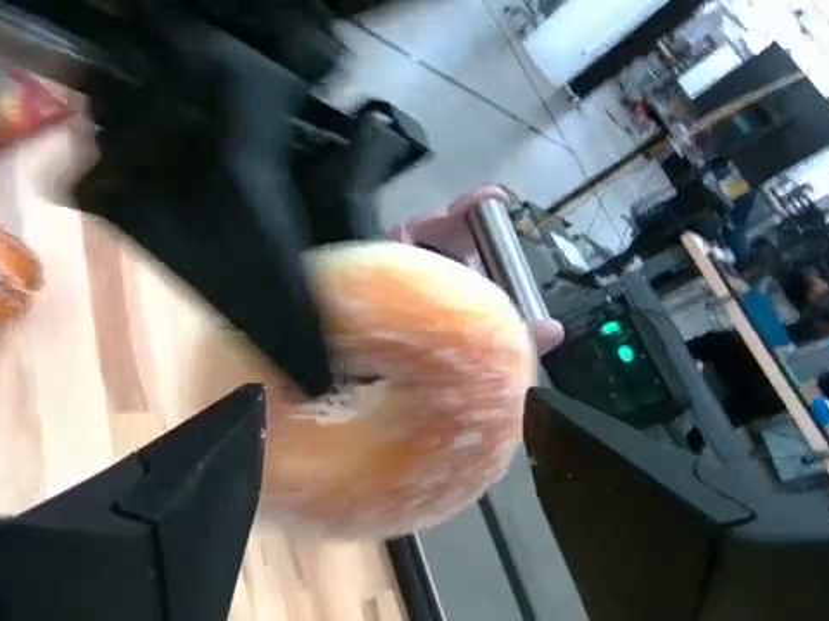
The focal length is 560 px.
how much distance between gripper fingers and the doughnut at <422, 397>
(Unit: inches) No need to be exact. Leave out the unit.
1
